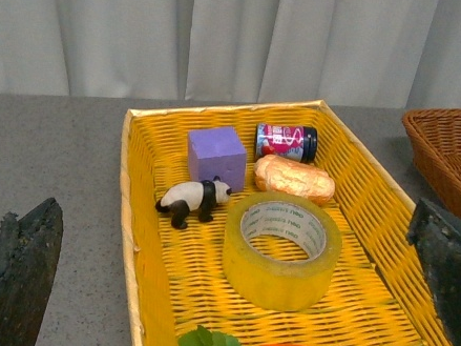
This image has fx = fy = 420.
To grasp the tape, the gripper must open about one hundred one millimetres.
